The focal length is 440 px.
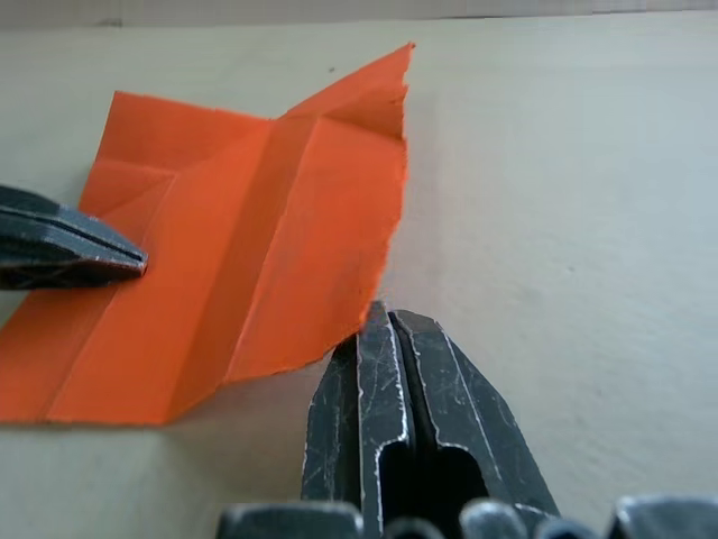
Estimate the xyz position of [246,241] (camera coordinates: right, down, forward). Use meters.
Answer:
(-0.037, -0.008, 0.142)

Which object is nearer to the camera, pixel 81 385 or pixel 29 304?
pixel 81 385

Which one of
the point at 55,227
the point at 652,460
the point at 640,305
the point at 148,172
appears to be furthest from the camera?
the point at 148,172

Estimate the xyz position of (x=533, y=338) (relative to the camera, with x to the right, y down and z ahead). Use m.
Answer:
(0.044, 0.018, 0.110)

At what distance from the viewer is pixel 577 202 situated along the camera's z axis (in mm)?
139

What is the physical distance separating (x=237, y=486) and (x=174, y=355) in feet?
0.154

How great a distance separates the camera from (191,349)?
126 millimetres

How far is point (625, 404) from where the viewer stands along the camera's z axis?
96mm

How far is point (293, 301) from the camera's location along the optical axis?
0.101 metres

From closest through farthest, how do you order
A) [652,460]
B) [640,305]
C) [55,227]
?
[652,460] < [640,305] < [55,227]

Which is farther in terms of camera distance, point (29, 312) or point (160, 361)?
point (29, 312)

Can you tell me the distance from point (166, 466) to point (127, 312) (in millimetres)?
58

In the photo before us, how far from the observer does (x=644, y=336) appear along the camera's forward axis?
106 millimetres

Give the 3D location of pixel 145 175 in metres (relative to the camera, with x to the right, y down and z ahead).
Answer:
(-0.089, -0.038, 0.181)

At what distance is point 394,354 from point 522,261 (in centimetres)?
7.1

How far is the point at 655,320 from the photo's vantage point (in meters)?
0.108

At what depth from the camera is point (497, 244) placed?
0.133 m

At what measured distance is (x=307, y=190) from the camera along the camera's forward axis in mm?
133

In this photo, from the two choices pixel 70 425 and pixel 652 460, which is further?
pixel 70 425

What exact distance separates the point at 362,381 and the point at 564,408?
5.7 centimetres

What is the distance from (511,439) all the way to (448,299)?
2.51 inches

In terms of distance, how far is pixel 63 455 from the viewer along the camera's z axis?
111 mm

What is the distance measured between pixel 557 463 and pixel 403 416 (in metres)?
0.050
